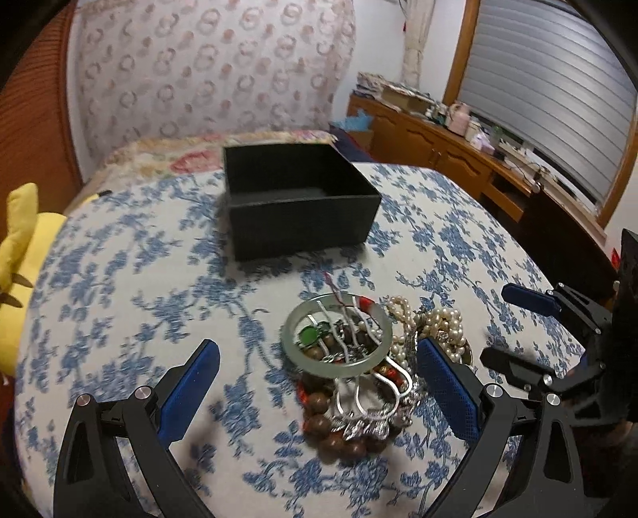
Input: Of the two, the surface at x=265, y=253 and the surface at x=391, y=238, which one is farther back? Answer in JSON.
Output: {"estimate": "surface at x=391, y=238"}
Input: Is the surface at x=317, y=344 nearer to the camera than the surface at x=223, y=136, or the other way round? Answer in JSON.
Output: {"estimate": "surface at x=317, y=344"}
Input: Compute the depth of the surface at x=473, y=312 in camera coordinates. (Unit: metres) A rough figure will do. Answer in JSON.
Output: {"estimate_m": 0.20}
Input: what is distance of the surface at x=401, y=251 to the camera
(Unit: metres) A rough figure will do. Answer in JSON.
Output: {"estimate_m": 0.25}
